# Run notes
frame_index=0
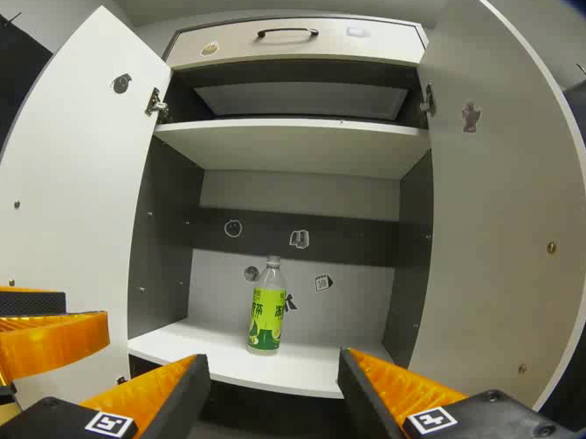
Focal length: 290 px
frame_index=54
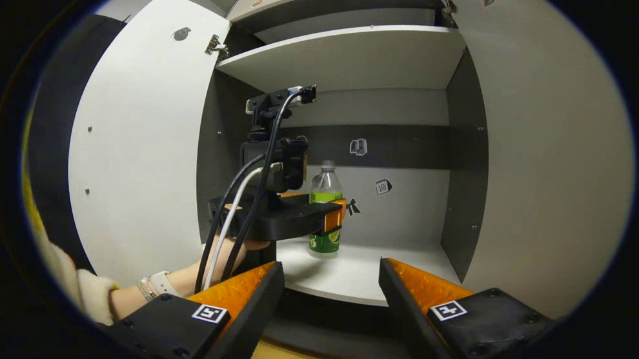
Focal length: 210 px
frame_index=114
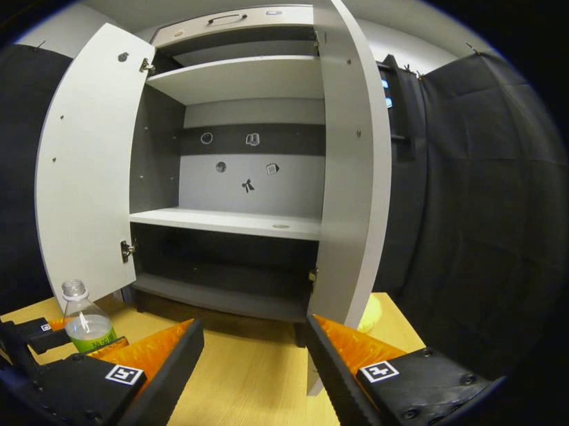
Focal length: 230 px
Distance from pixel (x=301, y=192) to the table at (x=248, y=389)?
601 mm.
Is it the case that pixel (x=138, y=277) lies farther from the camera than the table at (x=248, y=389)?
Yes.
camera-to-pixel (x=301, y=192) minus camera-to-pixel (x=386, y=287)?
-434 mm.
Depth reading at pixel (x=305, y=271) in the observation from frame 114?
686 mm.
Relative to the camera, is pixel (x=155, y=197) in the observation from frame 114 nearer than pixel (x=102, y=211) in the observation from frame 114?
No.
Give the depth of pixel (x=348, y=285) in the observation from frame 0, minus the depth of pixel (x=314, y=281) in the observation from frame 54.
305 mm.
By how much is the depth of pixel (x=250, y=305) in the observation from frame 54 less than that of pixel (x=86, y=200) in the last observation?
230 mm.
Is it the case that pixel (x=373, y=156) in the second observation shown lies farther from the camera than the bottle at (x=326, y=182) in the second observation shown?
Yes.
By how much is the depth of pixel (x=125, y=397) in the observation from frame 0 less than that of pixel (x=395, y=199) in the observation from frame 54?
375 mm.
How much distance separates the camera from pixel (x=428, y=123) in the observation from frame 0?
382 mm.
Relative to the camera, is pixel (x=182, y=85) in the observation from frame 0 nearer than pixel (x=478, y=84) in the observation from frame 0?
No.
